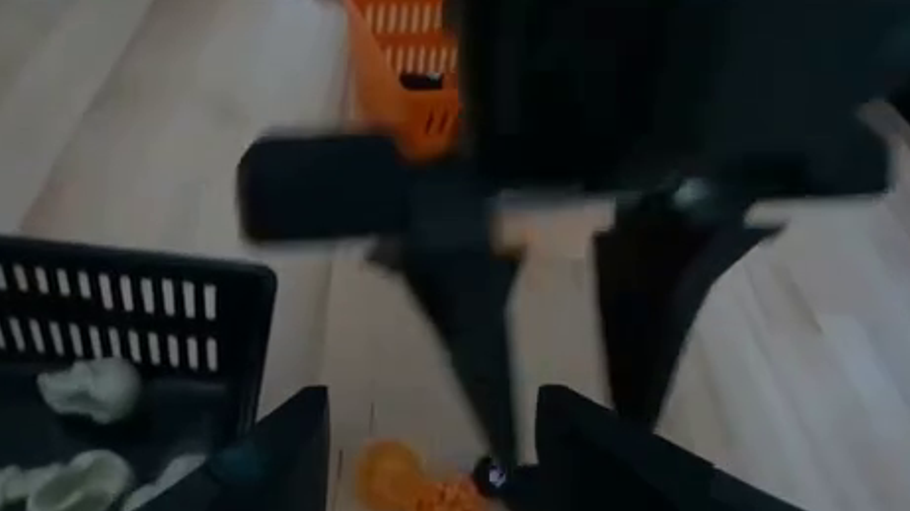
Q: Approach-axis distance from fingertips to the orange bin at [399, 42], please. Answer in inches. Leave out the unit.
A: 12.7
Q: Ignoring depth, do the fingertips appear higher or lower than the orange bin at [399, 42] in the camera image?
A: lower
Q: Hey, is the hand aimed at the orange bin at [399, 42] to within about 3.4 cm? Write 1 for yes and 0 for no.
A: 0
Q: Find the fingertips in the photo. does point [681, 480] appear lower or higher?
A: lower
